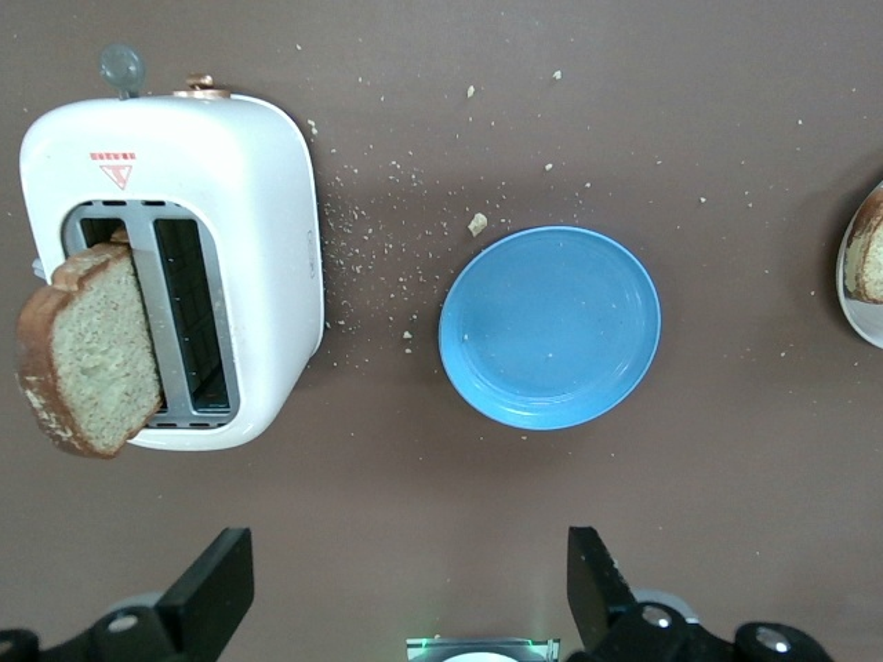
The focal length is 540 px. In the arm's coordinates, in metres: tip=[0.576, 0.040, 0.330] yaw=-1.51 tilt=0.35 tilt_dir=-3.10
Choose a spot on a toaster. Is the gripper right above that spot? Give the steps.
Toaster: at (200, 168)
Going straight down, the gripper lands at: (435, 244)
Error right in the image ≈ -0.122 m
Error up in the image ≈ 0.089 m
Image right, in the arm's axes = (cos(yaw), sin(yaw)) = (cos(-1.51), sin(-1.51)) = (0.061, -0.998)
Image up, in the arm's axes = (-sin(yaw), cos(yaw)) = (0.998, 0.061)
Move = error right * image right + error up * image up = -0.122 * (0.061, -0.998) + 0.089 * (0.998, 0.061) = (0.081, 0.127) m
New position = tip + move = (0.576, 0.040) + (0.081, 0.127) = (0.657, 0.167) m
Length of the move = sqrt(0.081^2 + 0.127^2) = 0.151 m
Lined up (within 0.02 m)? 0.151 >= 0.02, so no
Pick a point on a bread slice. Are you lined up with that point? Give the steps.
Bread slice: at (87, 362)
Going straight down, the gripper lands at: (435, 244)
Error right in the image ≈ -0.179 m
Error up in the image ≈ -0.001 m
Image right, in the arm's axes = (cos(yaw), sin(yaw)) = (cos(-1.51), sin(-1.51)) = (0.061, -0.998)
Image up, in the arm's axes = (-sin(yaw), cos(yaw)) = (0.998, 0.061)
Move = error right * image right + error up * image up = -0.179 * (0.061, -0.998) + (-0.001) * (0.998, 0.061) = (-0.012, 0.179) m
New position = tip + move = (0.576, 0.040) + (-0.012, 0.179) = (0.564, 0.219) m
Length of the move = sqrt((-0.012)^2 + 0.179^2) = 0.179 m
Lined up (within 0.02 m)? 0.179 >= 0.02, so no
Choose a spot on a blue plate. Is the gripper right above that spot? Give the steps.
Blue plate: at (549, 324)
Going straight down, the gripper lands at: (435, 244)
Error right in the image ≈ 0.104 m
Error up in the image ≈ -0.075 m
Image right, in the arm's axes = (cos(yaw), sin(yaw)) = (cos(-1.51), sin(-1.51)) = (0.061, -0.998)
Image up, in the arm's axes = (-sin(yaw), cos(yaw)) = (0.998, 0.061)
Move = error right * image right + error up * image up = 0.104 * (0.061, -0.998) + (-0.075) * (0.998, 0.061) = (-0.069, -0.108) m
New position = tip + move = (0.576, 0.040) + (-0.069, -0.108) = (0.507, -0.068) m
Length of the move = sqrt((-0.069)^2 + (-0.108)^2) = 0.128 m
Lined up (within 0.02 m)? 0.128 >= 0.02, so no
